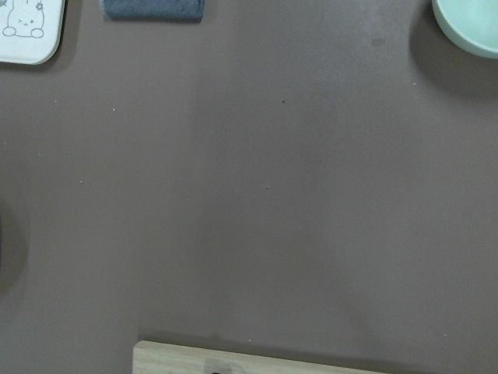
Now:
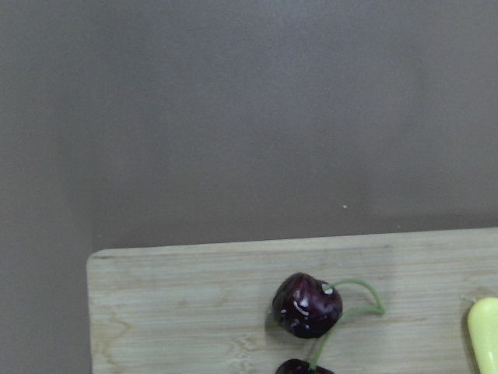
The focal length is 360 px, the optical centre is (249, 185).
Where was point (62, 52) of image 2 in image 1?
[133, 246]
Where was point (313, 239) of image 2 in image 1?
[228, 356]
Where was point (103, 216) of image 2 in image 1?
[143, 323]
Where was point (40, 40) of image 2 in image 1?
[124, 239]
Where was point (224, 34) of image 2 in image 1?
[204, 248]
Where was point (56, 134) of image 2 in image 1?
[127, 283]
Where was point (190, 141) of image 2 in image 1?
[184, 295]
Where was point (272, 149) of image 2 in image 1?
[220, 306]
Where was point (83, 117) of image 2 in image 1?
[139, 277]
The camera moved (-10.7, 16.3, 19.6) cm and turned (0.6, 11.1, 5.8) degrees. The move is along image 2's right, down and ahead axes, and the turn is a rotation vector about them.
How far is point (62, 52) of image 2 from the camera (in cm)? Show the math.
Same point in image 1: (133, 246)
Lens distortion: small
Corrected for the turn = (133, 246) rotated by (-0.6, -11.1, -5.8) degrees = (57, 271)
Disparity in y = 271 - 52 = 219 px
Pixels from centre = 271 - 185 = 86 px
Depth = (focal length · move down - pixels from centre · move ahead) / disparity = (360 · 16.3 - 86 · 19.6) / 219 = (5868 - 1685.6) / 219 = 4182.4 / 219 = 19.1 cm
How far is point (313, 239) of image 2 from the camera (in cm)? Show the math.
Same point in image 1: (228, 356)
Lens distortion: small
Corrected for the turn = (228, 356) rotated by (-0.6, -11.1, -5.8) degrees = (175, 370)
Disparity in x = 175 - 313 = -138 px
Pixels from centre = 175 - 249 = -74 px
Depth = (focal length · move right - pixels from centre · move ahead) / disparity = (360 · (-10.7) - (-74) · 19.6) / (-138) = (-3852 - (-1450.4)) / (-138) = -2401.6 / (-138) = 17.4 cm
